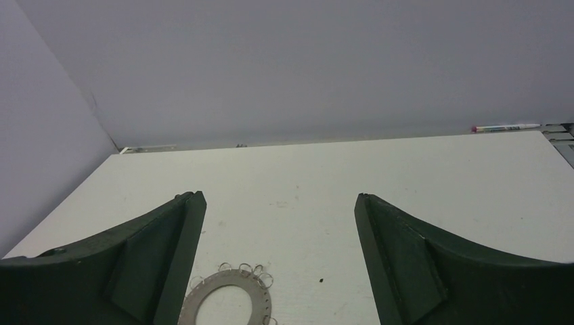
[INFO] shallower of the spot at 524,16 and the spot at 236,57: spot at 524,16
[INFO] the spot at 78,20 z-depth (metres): 0.69
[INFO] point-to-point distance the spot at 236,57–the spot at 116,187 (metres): 0.45
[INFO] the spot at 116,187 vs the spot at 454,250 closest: spot at 454,250
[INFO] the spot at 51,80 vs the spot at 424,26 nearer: spot at 424,26
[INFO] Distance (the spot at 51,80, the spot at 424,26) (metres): 0.90
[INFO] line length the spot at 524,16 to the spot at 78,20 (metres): 0.94
